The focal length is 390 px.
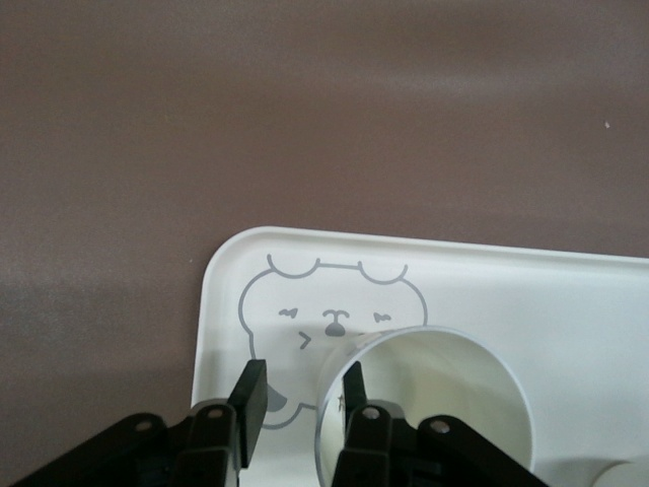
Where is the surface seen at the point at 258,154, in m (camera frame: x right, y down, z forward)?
(-0.039, -0.052, 0.221)

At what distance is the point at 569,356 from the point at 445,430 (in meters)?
0.16

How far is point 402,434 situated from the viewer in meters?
0.12

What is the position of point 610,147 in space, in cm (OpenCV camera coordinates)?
(18.4, -6.5, 25.2)

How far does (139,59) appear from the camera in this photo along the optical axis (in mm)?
219

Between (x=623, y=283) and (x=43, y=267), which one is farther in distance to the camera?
(x=623, y=283)

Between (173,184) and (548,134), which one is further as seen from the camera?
(548,134)

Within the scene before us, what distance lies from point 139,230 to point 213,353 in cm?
7.6

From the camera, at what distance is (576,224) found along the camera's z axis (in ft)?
0.80

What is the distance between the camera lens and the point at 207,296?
19.6 cm

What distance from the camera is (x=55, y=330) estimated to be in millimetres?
197

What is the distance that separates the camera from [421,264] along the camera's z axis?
0.732 feet

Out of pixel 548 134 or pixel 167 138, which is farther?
pixel 548 134

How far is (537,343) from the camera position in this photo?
0.23 m

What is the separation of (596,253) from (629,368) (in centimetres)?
7.1

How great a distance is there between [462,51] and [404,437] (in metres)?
0.23

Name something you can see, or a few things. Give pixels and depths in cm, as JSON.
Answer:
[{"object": "cup", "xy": [447, 396], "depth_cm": 19.2}]

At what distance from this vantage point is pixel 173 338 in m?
0.20
